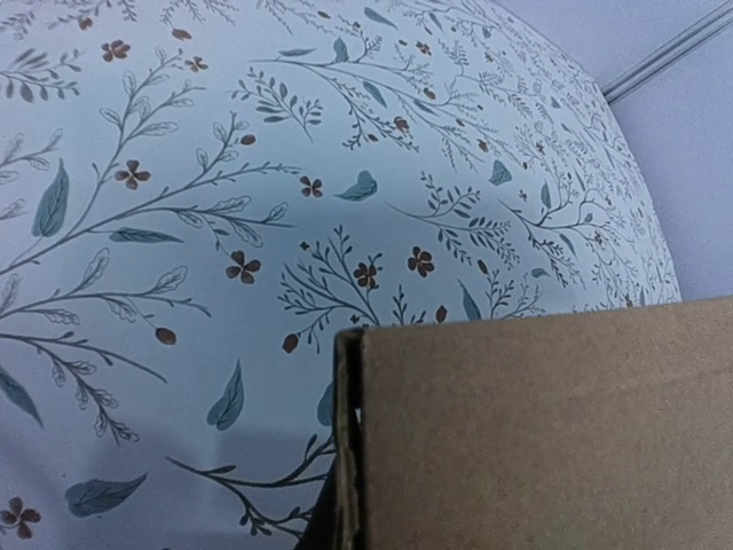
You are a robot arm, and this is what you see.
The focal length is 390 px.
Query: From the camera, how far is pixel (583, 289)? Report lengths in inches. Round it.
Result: Depth: 11 inches.
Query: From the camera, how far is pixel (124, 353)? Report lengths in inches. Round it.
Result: Depth: 5 inches.
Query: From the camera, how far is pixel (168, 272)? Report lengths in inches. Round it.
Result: Depth: 5 inches.
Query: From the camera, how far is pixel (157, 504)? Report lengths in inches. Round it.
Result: Depth: 4 inches.
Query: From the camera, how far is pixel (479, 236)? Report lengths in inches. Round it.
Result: Depth: 9 inches.
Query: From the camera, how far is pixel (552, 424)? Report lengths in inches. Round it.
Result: Depth: 2 inches.
